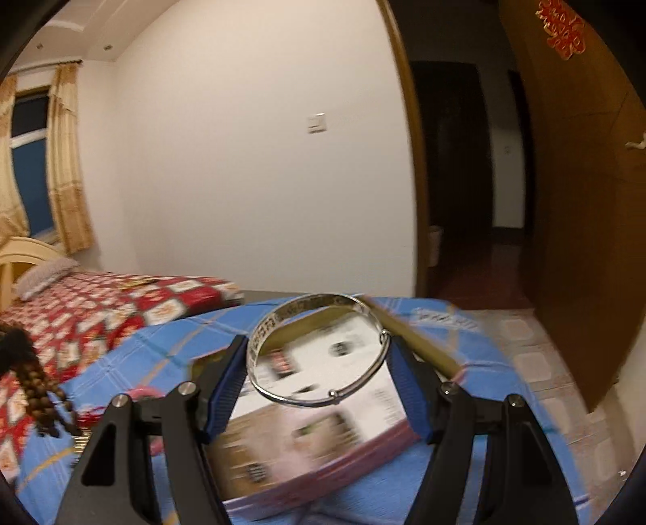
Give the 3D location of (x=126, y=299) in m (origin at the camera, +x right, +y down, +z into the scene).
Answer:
(-0.458, 0.058, 0.472)

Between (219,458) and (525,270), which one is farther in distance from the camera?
(525,270)

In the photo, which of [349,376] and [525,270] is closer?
[349,376]

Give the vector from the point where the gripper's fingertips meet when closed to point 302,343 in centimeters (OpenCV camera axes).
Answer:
(-1.5, 3.3, 12.2)

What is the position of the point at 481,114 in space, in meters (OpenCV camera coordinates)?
(1.792, -1.737, 1.789)

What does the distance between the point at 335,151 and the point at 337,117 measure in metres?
0.18

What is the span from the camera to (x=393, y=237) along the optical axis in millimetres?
1189

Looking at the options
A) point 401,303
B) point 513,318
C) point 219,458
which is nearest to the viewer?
point 219,458

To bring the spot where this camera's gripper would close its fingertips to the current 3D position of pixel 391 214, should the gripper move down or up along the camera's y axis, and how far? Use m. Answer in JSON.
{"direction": "up", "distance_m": 0.335}

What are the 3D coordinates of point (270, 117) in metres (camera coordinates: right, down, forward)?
(-0.235, -0.833, 1.095)

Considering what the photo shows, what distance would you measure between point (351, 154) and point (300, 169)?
0.27 metres

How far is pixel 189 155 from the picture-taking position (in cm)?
132.1

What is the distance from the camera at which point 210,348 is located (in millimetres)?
280

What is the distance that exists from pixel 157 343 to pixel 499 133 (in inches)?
124.64

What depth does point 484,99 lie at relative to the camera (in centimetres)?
168.7

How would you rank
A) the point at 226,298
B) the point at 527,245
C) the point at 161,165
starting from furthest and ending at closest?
the point at 527,245, the point at 161,165, the point at 226,298

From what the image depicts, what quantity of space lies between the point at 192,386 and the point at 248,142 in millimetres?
1401

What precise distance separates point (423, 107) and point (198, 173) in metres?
2.29

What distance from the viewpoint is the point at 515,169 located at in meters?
1.90

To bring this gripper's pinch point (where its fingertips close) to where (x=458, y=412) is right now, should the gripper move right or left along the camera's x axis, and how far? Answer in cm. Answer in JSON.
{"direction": "right", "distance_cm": 4.1}

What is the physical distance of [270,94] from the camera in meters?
1.04

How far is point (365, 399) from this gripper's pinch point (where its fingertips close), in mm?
96

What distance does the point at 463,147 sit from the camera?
2.03 meters

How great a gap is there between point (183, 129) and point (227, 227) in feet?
2.51

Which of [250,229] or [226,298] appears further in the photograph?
[250,229]

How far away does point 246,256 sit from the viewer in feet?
4.95

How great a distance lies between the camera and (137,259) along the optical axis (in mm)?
1935
